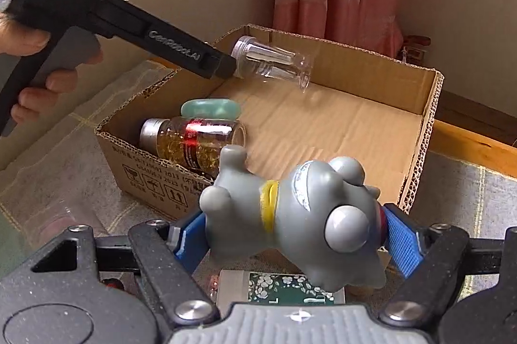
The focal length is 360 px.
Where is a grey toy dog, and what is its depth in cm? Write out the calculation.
Position in the image: (326, 220)
Edge pixels: (202, 210), (386, 229)
Span in pixels = sqrt((386 - 202)^2 + (229 - 210)^2) = 185 px
Real span ≈ 6.2 cm
Distance from the camera = focal length * real span / span in pixels = 360 * 6.2 / 185 = 12.1 cm
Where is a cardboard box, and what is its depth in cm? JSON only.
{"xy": [369, 106], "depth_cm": 41.6}
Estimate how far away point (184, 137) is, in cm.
29.1
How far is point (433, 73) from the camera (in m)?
0.374
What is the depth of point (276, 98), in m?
0.414
